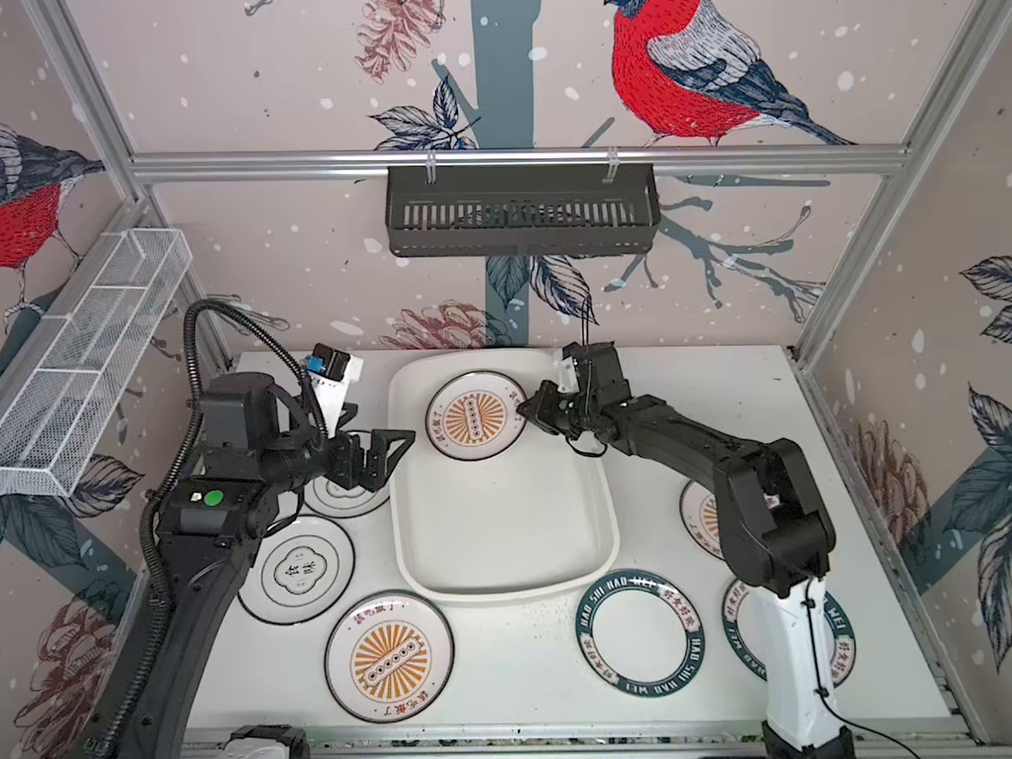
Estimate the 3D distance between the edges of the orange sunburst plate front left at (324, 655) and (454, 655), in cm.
18.2
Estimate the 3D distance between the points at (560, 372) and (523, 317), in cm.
17.9
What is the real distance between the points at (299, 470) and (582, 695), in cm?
50.3
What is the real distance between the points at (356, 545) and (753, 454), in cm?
60.4
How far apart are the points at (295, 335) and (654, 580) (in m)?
0.818
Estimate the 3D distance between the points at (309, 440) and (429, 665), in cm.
40.3
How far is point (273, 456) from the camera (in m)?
0.599
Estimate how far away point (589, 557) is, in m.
0.950
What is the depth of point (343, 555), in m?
0.956
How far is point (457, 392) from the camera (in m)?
1.066
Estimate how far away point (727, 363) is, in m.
1.217
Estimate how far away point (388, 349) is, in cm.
126.9
